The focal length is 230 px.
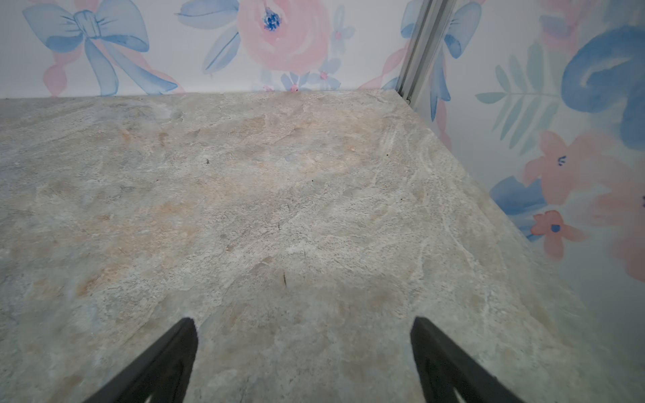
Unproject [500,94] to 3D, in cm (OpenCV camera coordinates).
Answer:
(24.8, -13.2, 29.8)

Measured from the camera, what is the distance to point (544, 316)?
0.583 feet

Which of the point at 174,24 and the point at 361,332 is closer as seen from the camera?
the point at 361,332

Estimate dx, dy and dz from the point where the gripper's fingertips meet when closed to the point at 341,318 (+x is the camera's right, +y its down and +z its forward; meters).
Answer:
(0.021, 0.032, 0.076)

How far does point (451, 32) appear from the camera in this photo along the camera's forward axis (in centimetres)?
36.1

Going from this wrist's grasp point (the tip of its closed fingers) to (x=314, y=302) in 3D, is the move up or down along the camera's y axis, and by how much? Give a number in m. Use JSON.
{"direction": "down", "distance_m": 0.023}

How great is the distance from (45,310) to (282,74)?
0.408m

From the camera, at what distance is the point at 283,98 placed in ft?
1.340

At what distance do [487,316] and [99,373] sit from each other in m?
0.278

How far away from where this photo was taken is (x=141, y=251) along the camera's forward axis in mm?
203

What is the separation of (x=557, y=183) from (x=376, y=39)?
331 mm

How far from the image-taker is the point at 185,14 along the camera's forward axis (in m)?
0.347

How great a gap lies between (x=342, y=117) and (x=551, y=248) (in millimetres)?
308

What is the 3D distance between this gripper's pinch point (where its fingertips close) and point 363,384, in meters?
0.084

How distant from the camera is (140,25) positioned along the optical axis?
34.6cm

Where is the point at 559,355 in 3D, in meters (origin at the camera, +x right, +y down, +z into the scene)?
(0.176, 0.102, 0.160)

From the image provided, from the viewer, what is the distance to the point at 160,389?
0.063 metres

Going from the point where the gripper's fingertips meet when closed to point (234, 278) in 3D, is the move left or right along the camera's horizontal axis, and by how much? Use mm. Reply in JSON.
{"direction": "left", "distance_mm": 66}

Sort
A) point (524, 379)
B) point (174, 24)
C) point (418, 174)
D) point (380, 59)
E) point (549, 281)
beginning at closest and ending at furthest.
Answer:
1. point (524, 379)
2. point (549, 281)
3. point (418, 174)
4. point (174, 24)
5. point (380, 59)

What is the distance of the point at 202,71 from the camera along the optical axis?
1.288 feet

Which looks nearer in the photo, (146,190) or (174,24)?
(146,190)

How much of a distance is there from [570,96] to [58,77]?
689mm

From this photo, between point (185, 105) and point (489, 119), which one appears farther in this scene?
point (185, 105)

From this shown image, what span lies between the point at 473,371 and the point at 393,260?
13.9 centimetres

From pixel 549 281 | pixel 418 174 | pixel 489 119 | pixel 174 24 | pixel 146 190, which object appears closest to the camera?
pixel 549 281

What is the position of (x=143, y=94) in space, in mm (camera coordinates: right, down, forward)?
(-297, -176, 397)

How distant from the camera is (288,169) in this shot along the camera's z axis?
0.282m
